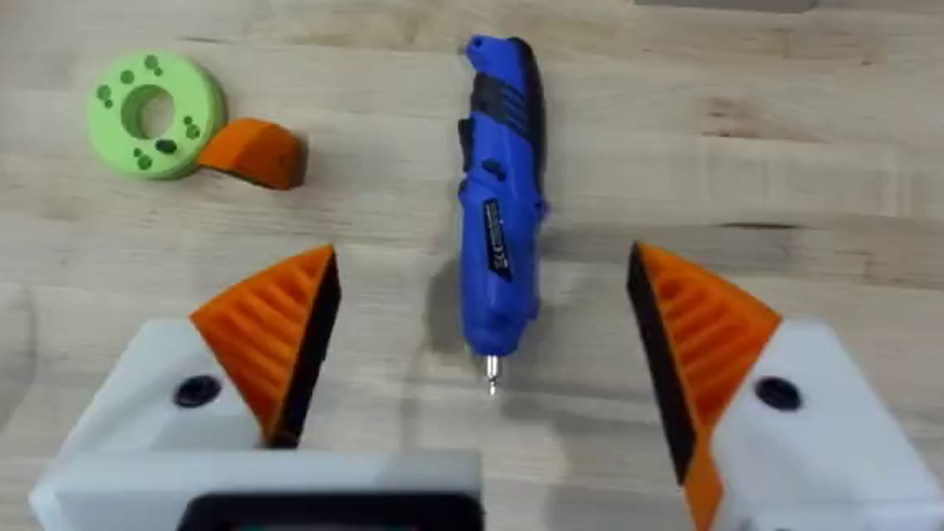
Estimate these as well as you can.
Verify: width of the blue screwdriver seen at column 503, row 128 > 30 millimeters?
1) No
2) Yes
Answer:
2
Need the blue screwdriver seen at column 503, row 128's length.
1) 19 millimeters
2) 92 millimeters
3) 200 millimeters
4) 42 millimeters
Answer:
3
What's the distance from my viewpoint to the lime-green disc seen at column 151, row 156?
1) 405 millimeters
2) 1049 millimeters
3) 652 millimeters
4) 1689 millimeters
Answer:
1
